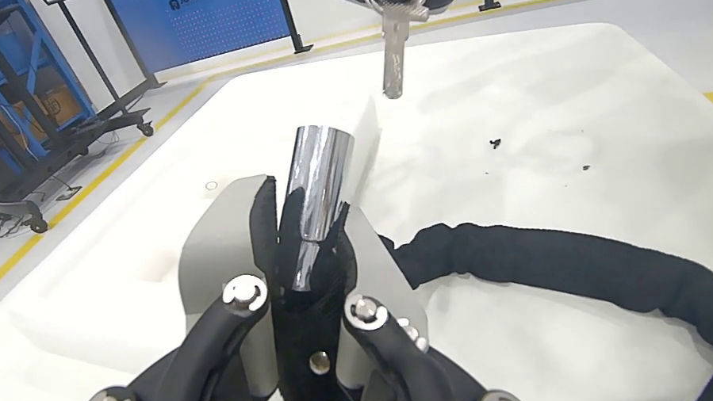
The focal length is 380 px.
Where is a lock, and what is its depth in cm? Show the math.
Pixel: (318, 170)
Opposite edges: (297, 288), (327, 126)
Apparent span = √((327 − 297)² + (288 − 126)²) = 165 px
Real span ≈ 4.9 cm
Distance from the camera = focal length × real span / apparent span = 380 × 4.9 / 165 = 11.3 cm
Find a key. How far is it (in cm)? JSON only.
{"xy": [396, 59], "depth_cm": 14.4}
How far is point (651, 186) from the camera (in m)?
0.250
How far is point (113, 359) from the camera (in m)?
0.225
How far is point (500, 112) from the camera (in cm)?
37.8
